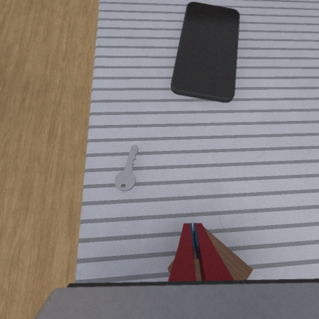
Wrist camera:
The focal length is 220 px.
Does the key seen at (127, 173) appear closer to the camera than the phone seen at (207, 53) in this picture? yep
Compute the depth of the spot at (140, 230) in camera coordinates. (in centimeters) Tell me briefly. The spot at (140, 230) is at a depth of 18.3 centimeters.
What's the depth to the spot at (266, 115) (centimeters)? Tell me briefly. The spot at (266, 115) lies at roughly 22.3 centimeters from the camera.
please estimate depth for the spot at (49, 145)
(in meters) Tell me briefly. The distance between the lens and the spot at (49, 145) is 1.178 meters.
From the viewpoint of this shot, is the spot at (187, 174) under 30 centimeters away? yep
